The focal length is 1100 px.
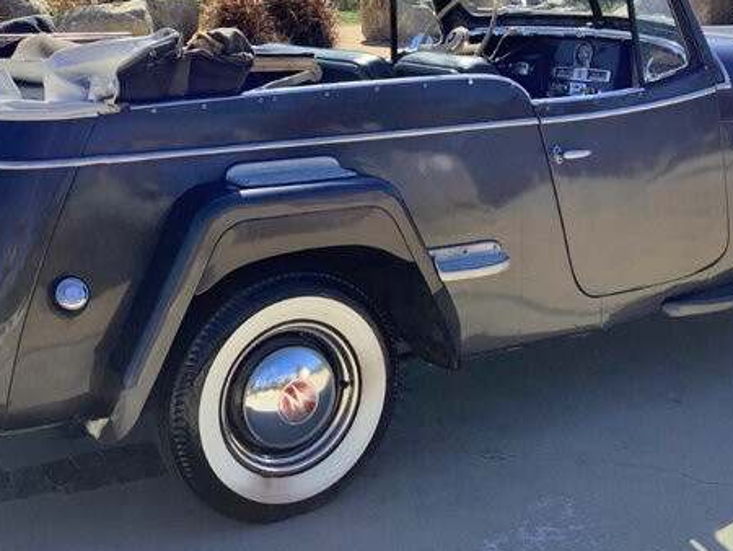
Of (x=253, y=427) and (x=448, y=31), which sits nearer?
(x=253, y=427)

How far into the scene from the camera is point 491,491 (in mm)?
3443

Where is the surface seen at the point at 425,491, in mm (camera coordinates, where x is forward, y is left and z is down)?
(3437, -185, 669)

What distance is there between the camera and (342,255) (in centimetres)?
325

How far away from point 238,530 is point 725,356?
2.23m

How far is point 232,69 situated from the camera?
3043 mm

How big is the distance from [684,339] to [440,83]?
1.90 metres

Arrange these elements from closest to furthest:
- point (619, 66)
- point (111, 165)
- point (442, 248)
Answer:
point (111, 165) < point (442, 248) < point (619, 66)

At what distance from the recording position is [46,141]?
2736 mm

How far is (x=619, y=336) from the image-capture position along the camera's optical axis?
183 inches

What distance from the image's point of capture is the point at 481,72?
3798mm

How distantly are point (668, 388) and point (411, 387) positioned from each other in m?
0.97

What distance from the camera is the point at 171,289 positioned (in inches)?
110

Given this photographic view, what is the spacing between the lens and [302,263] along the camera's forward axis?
3.15m

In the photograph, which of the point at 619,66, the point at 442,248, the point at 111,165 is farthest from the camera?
the point at 619,66

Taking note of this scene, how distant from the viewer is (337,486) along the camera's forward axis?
3315mm

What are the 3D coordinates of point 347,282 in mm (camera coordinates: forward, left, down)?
(3176, 54, 21)

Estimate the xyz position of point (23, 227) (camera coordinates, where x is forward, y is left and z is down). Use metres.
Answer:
(2.69, 0.84, -0.12)

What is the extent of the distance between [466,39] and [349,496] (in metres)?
2.04

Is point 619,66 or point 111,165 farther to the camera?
point 619,66

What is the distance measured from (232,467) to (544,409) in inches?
53.2

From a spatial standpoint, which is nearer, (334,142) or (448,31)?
(334,142)

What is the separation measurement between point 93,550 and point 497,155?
166 centimetres
